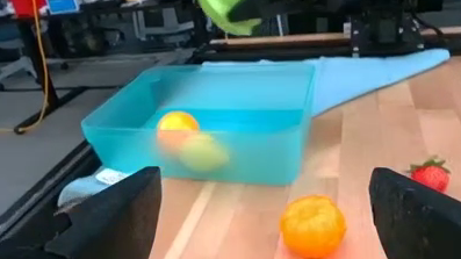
> Compared with the strawberry at 430,173, is the orange ball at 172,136 on the right or the left in the picture?
A) right
B) left
B)
> In the image, is the orange ball down or up with respect to the orange fruit at 314,221?
A) up
B) down
A)
> Robot gripper fingers open to 3.2 centimetres: is the orange fruit at 314,221 narrow enough to fit between them?
A) No
B) Yes
A)
> Versus the orange ball, is the orange fruit at 314,221 further right or further left in the image?
A) right
B) left
A)
